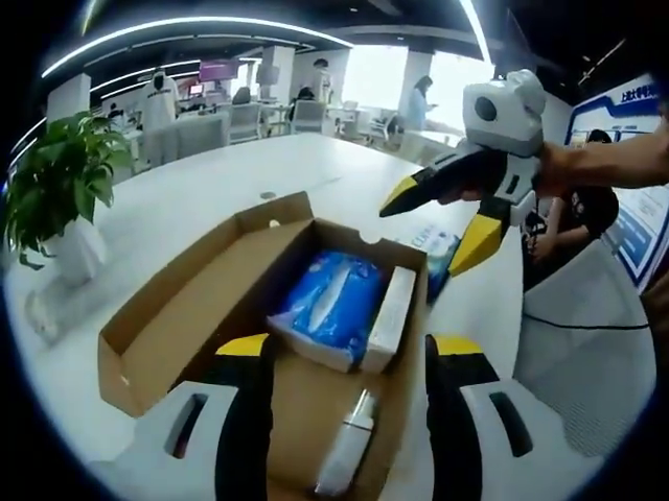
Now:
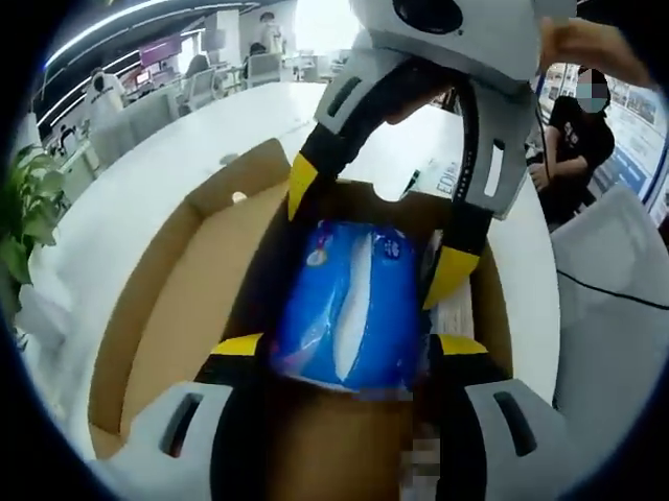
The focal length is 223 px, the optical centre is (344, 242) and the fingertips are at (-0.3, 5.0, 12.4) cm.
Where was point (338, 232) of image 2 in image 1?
[331, 257]
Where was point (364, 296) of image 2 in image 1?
[335, 295]
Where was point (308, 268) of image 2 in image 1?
[309, 273]
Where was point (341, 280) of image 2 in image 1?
[324, 283]
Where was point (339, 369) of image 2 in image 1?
[310, 329]
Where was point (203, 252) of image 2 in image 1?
[240, 253]
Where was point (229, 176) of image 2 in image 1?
[270, 209]
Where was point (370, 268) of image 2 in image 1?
[345, 280]
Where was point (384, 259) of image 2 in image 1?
[356, 276]
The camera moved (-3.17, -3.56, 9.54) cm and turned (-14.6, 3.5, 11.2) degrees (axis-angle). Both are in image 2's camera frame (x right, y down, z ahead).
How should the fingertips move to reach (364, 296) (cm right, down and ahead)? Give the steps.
In image 1: (335, 295)
Lens distortion: small
With the camera's turn undone = (335, 295) rotated by (14.6, -3.5, -11.2) degrees = (327, 240)
Parallax in y = 240 - 296 = -56 px
Pixels from centre = 240 - 242 = -2 px
Depth = (focal length * move down - pixels from centre * move ahead) / parallax = (223 * (-3.56) - (-2) * 9.54) / (-56) = (-793.88 - (-19.08)) / (-56) = -774.8 / (-56) = 13.8 cm
Right of the camera = (x - centre x) * depth / focal length = (364 - 344) * 13.8 / 223 = 1.2 cm
Down from the camera = (y - centre y) * depth / focal length = (296 - 242) * 13.8 / 223 = 3.3 cm
Offset = (right, down, depth) - fingertips = (1.2, 3.3, 13.8) - (-0.3, 5.0, 12.4) = (1.5, -1.7, 1.4) cm
Between the fingers? maybe
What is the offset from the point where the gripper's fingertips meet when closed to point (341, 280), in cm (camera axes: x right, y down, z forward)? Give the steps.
In image 1: (324, 283)
Lens distortion: small
With the camera's turn undone = (324, 283) rotated by (14.6, -3.5, -11.2) degrees = (313, 231)
Parallax in y = 231 - 280 = -49 px
Pixels from centre = 231 - 242 = -11 px
Depth = (focal length * move down - pixels from centre * move ahead) / parallax = (223 * (-3.56) - (-11) * 9.54) / (-49) = (-793.88 - (-104.94)) / (-49) = -688.94 / (-49) = 14.1 cm
Right of the camera = (x - centre x) * depth / focal length = (341 - 344) * 14.1 / 223 = -0.2 cm
Down from the camera = (y - centre y) * depth / focal length = (280 - 242) * 14.1 / 223 = 2.4 cm
Offset = (right, down, depth) - fingertips = (-0.2, 2.4, 14.1) - (-0.3, 5.0, 12.4) = (0.1, -2.6, 1.7) cm
Between the fingers? no
